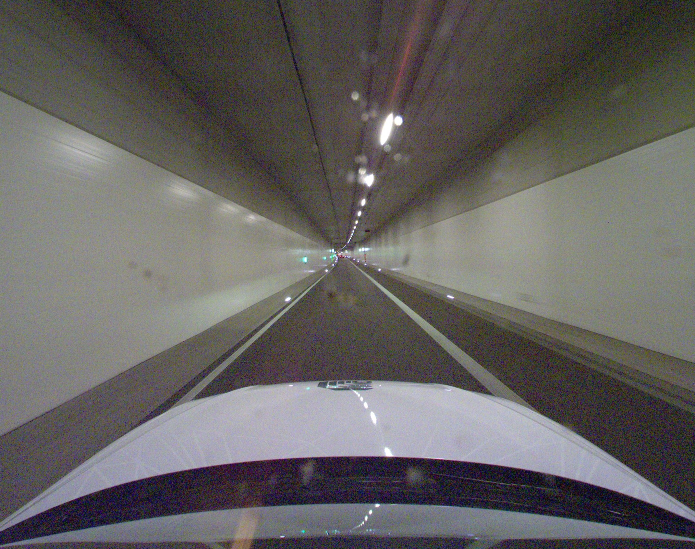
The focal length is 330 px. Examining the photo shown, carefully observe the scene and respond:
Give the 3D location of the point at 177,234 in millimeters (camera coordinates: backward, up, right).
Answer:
(-5828, 715, -3059)

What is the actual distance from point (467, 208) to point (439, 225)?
379 cm

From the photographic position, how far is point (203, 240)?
22.8ft

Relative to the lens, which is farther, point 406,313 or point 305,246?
point 305,246

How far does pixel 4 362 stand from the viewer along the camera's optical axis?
2.89 metres

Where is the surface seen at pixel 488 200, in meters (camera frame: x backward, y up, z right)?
(-10.33, 2.30, 4.36)

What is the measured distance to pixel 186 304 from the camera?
20.3 feet

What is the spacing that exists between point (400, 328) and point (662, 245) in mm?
4399

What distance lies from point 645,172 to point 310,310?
772 centimetres

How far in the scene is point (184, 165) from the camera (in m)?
6.17

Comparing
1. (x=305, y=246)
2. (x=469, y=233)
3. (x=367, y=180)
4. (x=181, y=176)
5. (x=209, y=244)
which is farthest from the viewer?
(x=305, y=246)

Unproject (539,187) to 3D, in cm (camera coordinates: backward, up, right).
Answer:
(-761, 197, 437)

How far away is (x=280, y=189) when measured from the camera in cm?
1576

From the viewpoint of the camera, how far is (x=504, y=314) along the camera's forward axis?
843 cm

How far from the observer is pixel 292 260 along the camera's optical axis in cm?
1863

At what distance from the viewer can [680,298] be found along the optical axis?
4613 millimetres

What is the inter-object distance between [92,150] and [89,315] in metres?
1.95

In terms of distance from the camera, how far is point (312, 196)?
18141 millimetres

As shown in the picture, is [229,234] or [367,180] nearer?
[229,234]

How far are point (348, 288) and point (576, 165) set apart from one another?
11.4 m

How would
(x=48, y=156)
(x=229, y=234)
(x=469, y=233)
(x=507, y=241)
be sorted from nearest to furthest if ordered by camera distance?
(x=48, y=156) < (x=229, y=234) < (x=507, y=241) < (x=469, y=233)

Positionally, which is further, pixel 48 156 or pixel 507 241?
pixel 507 241

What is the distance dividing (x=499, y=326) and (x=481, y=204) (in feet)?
16.4
